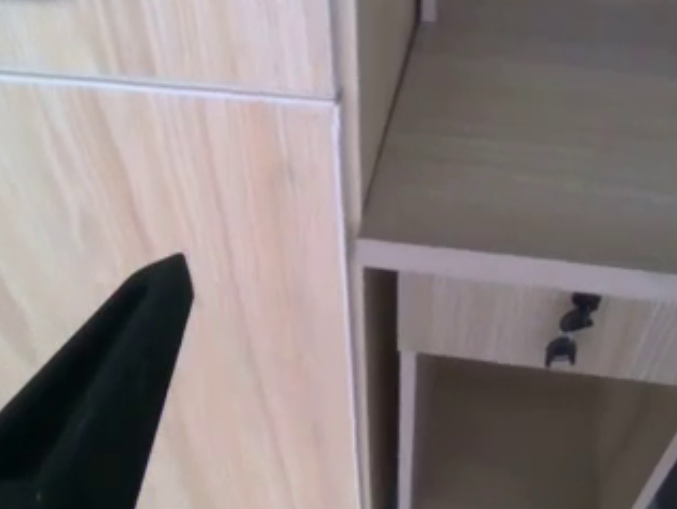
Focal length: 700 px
86 cm — is pixel (628, 193) closer than that to the camera?
Answer: Yes
How far does pixel (334, 142) lie from the point of view of this shot, in cm? Roughly is fine. Number only.
Answer: 47
Which object lies further away from the lens, pixel (191, 415) or pixel (656, 347)?
Answer: pixel (191, 415)
If you measured from the camera, would pixel (498, 463) or pixel (451, 65) be closer?
Answer: pixel (451, 65)
Need depth of pixel (366, 347) from the camera. Give it in cm. Roughly is fine. Number only.
Answer: 60
how far pixel (334, 142) from pixel (451, 65)
Give it in cm. Roughly is fine. Number only.
Answer: 26
